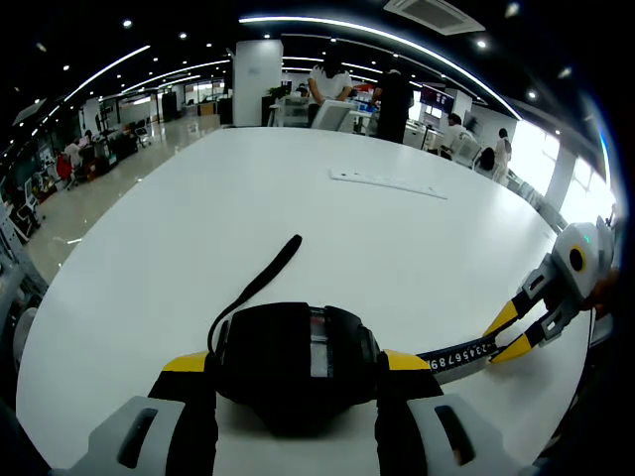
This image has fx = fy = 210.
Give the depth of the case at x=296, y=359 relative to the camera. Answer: about 74 millimeters
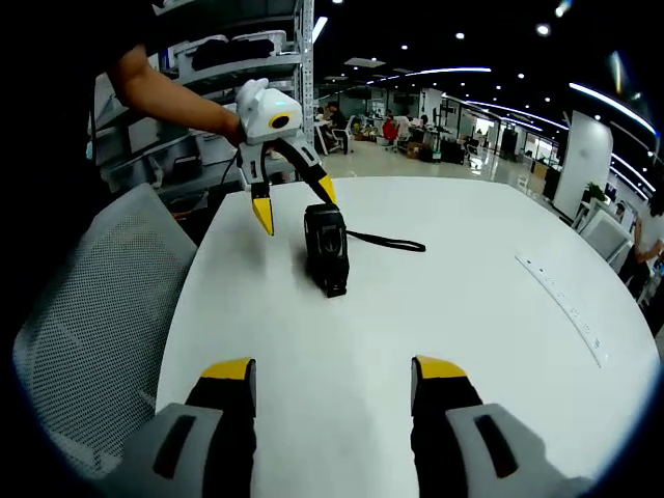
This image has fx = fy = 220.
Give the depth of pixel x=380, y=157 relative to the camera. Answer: about 3960 millimeters
